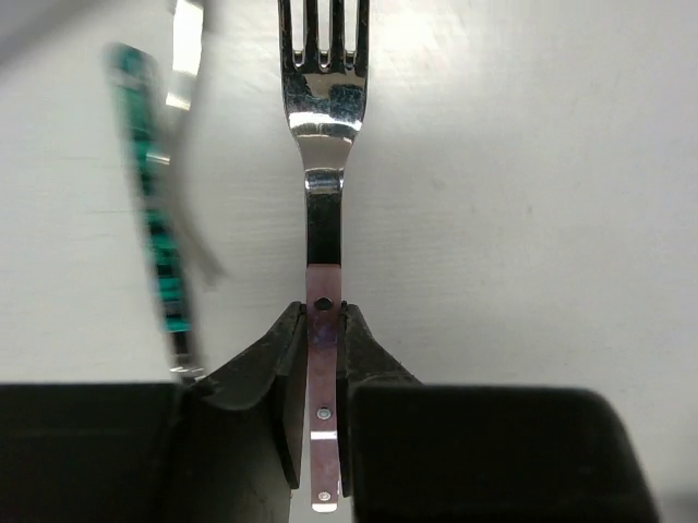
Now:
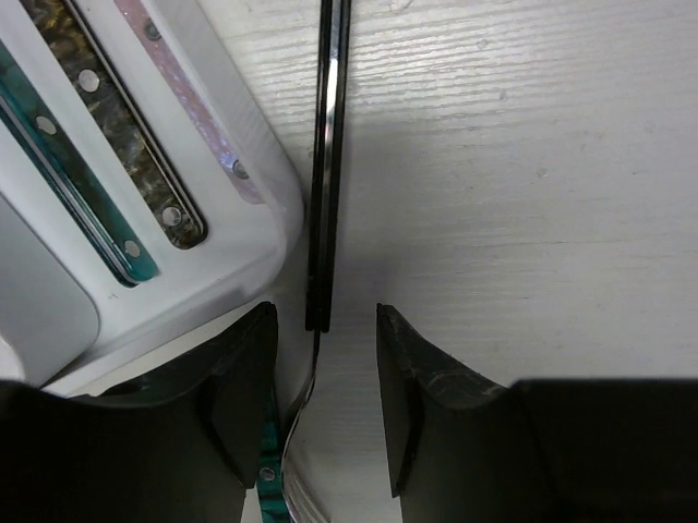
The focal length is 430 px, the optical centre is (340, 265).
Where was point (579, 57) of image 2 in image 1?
out of view
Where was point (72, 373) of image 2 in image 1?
out of view
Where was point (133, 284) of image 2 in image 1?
out of view
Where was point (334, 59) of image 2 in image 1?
out of view
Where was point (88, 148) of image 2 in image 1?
out of view
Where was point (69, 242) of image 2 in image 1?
out of view
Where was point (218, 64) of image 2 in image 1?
out of view
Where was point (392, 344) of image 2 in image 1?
on the gripper
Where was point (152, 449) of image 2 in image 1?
on the gripper
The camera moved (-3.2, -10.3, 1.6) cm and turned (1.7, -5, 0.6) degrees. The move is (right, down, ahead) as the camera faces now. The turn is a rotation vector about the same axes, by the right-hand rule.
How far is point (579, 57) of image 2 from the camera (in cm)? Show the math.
Same point in image 1: out of view, so can't triangulate
Estimated depth ≈ 12.4 cm
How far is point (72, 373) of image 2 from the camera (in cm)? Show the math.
Same point in image 1: out of view, so can't triangulate
Estimated depth ≈ 12.1 cm
